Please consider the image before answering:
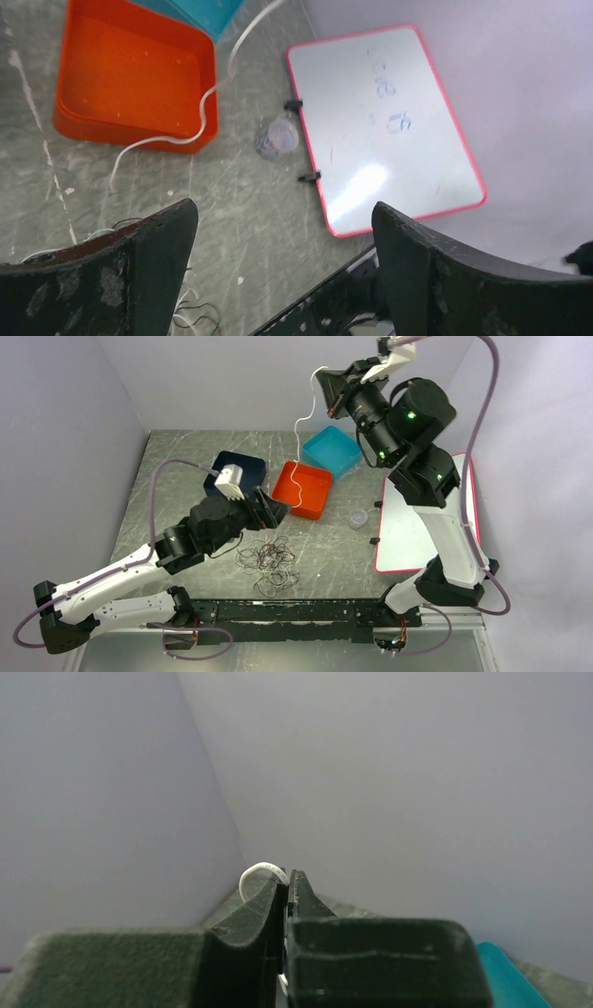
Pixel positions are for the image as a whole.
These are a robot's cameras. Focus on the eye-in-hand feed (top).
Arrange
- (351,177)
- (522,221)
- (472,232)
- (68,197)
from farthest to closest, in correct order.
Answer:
(472,232), (522,221), (351,177), (68,197)

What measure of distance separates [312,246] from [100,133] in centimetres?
37.3

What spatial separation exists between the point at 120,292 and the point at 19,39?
0.430 m

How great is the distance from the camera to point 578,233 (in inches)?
21.57

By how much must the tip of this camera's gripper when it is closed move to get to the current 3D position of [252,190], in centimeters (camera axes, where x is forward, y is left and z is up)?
(35.4, 6.5, -1.7)

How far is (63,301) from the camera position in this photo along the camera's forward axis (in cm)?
6.4

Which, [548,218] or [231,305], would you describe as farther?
[548,218]

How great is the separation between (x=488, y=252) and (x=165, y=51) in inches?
29.62

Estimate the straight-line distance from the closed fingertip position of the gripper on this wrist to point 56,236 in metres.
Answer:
0.307

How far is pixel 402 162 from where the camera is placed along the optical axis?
1.861 ft

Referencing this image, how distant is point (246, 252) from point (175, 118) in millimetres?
227

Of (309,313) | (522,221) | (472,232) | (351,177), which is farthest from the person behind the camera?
(472,232)

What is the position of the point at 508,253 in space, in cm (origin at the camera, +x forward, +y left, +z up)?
(63.3, -45.1, -17.8)

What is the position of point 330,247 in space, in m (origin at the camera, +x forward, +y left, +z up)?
(0.577, -0.066, -0.148)

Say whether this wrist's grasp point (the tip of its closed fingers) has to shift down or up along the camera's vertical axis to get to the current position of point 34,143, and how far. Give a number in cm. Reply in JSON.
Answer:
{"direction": "up", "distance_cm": 4.7}

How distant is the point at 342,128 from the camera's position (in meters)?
0.594

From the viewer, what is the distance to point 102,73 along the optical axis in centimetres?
40.1

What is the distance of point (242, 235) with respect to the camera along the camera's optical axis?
464 mm

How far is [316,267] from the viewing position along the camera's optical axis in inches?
21.25

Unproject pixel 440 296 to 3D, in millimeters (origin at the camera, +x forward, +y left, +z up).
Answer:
(79, -38, -33)

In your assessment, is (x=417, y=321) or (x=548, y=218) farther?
(x=548, y=218)

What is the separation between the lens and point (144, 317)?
98mm

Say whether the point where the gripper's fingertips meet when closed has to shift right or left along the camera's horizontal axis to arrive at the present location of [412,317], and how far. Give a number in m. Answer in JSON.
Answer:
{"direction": "right", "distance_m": 0.044}

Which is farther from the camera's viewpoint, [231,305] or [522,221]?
[522,221]

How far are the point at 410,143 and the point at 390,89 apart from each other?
0.404 ft

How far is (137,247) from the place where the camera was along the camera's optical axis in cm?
9.3

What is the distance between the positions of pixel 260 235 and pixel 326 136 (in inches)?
9.15
